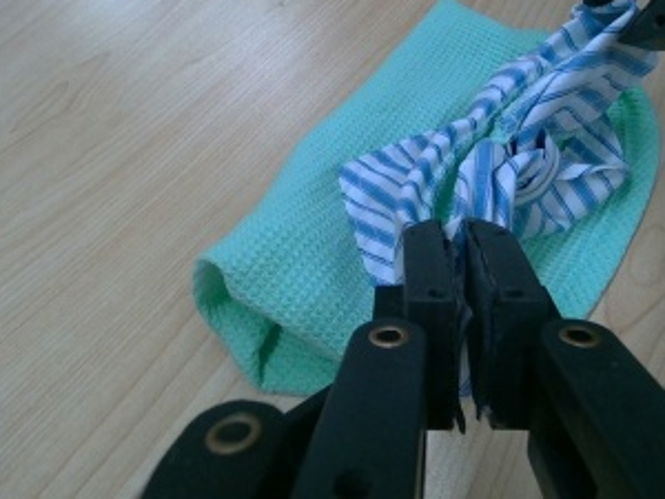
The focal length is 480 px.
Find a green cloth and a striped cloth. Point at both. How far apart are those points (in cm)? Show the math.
Green cloth: pixel (284, 293), depth ≈ 14.9 cm
Striped cloth: pixel (519, 167), depth ≈ 15.0 cm
Difference in the image plane ≈ 8.3 cm
Depth difference = 15.0 − 14.9 = 0.1 cm
Distance = √(difference in the image plane² + depth difference²) = √(8.3² + 0.1²) = 8.3 cm
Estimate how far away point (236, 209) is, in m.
0.195
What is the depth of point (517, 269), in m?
0.084
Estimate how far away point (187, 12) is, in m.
0.263
